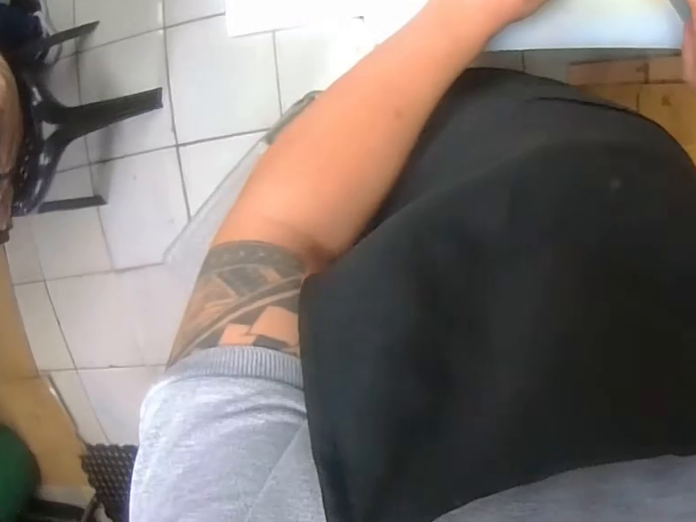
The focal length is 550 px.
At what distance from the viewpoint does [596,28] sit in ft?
1.35

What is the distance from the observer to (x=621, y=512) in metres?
0.15

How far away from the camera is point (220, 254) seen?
29.1 centimetres

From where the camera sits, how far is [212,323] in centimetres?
26.2

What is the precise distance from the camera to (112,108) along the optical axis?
4.360ft

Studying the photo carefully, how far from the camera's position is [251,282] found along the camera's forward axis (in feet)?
0.89

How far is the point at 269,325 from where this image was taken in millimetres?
254

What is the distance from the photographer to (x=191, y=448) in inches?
8.39
